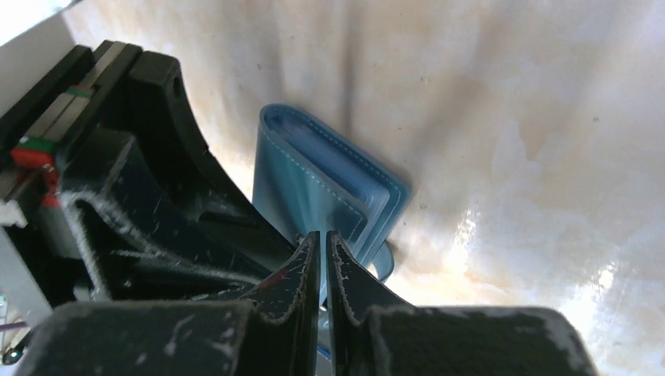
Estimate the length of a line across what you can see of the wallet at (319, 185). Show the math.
Physical size ≈ 7.6 cm
Opposite edges: (256, 158), (396, 218)
Size in pixels = √((396 − 256)² + (218 − 158)²) = 152 px
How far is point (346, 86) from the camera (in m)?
0.141
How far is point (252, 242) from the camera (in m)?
0.168
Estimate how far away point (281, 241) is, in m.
0.175
